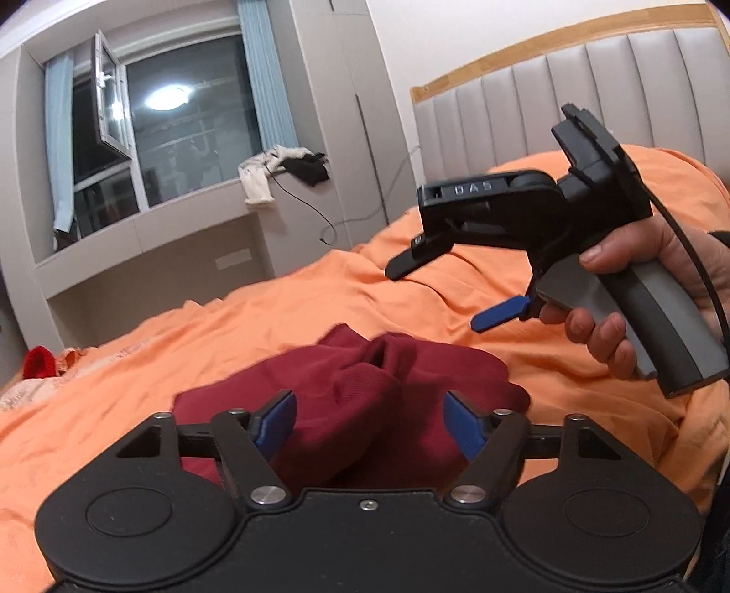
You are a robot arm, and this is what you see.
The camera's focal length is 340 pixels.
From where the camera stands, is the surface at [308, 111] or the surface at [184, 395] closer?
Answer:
the surface at [184, 395]
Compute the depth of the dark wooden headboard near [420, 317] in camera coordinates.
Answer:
no dark wooden headboard in view
